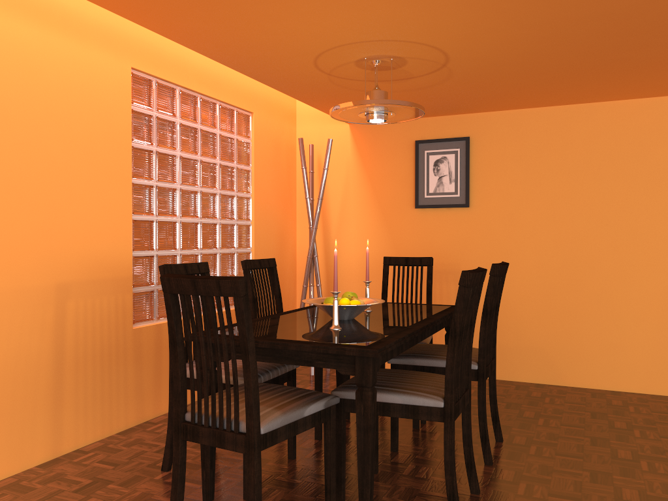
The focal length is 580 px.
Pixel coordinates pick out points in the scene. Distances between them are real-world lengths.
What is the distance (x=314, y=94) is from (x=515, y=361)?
2058 mm

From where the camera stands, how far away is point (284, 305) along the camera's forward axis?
4.12 m

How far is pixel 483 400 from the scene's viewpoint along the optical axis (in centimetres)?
231

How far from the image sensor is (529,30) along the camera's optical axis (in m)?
2.26

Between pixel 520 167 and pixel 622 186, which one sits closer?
pixel 622 186

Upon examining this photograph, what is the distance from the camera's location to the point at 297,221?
14.0 feet

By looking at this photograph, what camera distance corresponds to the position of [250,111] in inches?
146

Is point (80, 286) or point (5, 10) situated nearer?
point (5, 10)

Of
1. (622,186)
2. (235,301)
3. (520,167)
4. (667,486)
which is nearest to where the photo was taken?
(235,301)

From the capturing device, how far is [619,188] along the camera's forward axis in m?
3.40

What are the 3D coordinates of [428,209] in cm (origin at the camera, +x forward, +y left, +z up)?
(387, -64, 27)

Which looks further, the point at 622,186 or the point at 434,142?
the point at 434,142

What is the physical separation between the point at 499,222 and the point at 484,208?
13 cm

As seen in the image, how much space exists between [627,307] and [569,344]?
1.30 feet

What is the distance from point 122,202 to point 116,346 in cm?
67

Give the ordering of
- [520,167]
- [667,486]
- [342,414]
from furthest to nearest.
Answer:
1. [520,167]
2. [667,486]
3. [342,414]

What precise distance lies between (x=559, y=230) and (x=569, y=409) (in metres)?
1.08

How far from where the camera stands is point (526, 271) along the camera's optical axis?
11.9ft

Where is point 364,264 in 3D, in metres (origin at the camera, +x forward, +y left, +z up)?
(4.07, -0.21, -0.10)

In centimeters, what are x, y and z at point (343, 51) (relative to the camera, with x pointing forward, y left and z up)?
(252, -4, 87)

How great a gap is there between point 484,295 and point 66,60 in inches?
106

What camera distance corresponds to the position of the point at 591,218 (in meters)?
3.47

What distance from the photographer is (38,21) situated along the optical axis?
89.9 inches
